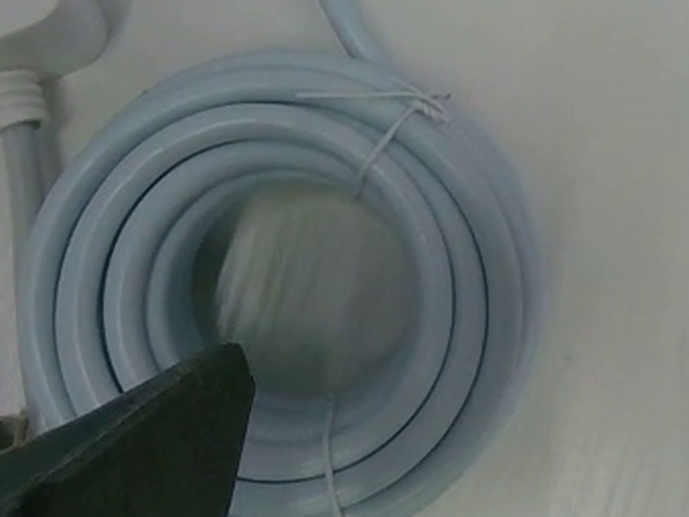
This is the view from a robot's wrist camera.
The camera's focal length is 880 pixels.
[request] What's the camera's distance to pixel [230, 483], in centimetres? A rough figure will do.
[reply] 15
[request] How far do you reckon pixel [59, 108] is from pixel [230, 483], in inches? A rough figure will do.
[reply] 4
